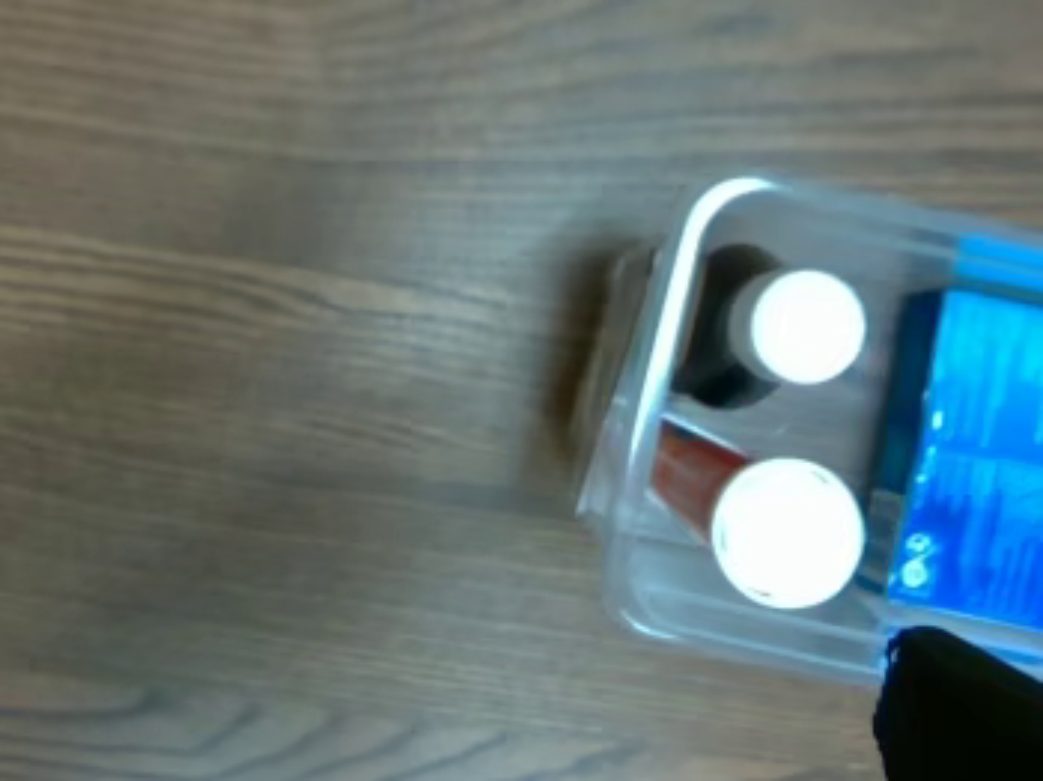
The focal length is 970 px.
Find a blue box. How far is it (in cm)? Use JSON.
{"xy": [1023, 386], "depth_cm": 33.6}
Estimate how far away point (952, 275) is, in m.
0.345
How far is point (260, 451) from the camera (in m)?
0.357
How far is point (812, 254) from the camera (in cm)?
36.7
